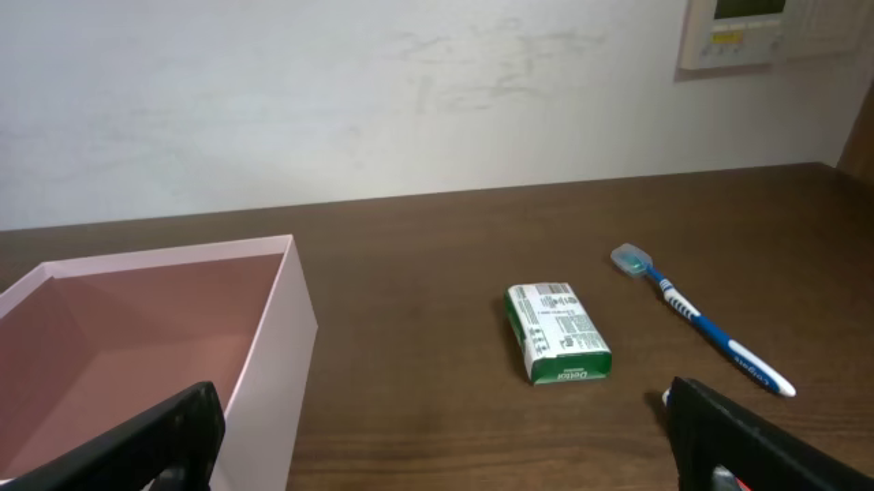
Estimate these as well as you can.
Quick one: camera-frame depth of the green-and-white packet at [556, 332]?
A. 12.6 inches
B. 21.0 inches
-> A.
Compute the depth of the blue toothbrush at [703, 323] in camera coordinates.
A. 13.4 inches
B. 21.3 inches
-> A.
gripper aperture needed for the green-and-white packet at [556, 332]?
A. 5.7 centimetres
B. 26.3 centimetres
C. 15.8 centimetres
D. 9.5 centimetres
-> A.
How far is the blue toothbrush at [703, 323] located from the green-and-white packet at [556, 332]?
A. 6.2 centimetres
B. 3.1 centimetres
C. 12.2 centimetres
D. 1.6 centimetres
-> C.
